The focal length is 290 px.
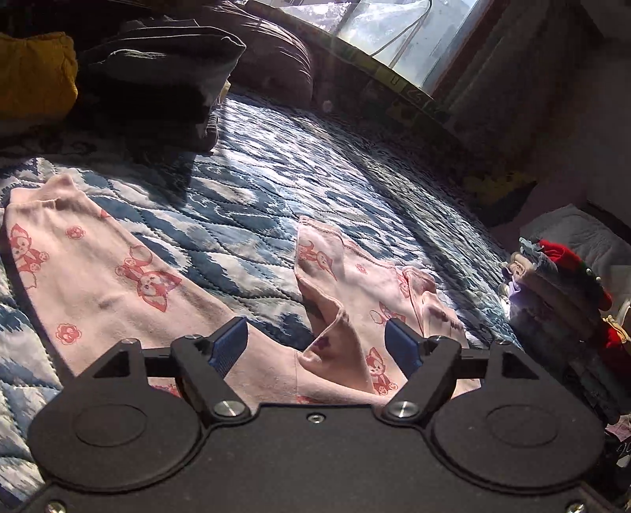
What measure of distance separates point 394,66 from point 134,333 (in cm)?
176.3

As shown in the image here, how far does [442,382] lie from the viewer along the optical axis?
7.1 centimetres

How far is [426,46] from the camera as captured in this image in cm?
132.3

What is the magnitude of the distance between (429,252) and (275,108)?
0.691 meters

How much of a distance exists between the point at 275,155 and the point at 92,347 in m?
0.436

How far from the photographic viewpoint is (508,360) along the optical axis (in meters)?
0.081

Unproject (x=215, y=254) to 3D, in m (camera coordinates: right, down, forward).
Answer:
(-0.083, 0.000, 0.230)

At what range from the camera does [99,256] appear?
0.159 meters

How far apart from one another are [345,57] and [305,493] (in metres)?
1.715

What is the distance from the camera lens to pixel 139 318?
0.493 feet

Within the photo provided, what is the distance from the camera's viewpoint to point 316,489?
38mm

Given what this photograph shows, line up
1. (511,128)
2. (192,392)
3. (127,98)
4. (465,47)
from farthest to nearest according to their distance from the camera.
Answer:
(511,128) > (465,47) > (127,98) > (192,392)

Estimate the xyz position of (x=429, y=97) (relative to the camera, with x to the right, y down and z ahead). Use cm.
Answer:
(65.2, -90.4, 143.4)

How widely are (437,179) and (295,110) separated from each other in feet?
3.029

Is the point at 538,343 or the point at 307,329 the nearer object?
the point at 307,329

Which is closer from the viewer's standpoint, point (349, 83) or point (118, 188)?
point (118, 188)

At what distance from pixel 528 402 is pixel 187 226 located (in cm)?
25.3

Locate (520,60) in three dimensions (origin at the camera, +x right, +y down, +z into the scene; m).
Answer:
(1.264, -1.205, 1.183)

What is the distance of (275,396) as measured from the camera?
0.522 feet

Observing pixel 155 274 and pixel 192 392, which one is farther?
pixel 155 274

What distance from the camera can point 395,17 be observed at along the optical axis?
119.0cm

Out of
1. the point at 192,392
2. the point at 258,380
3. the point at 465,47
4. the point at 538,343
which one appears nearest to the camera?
the point at 192,392

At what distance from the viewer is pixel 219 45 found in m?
0.331
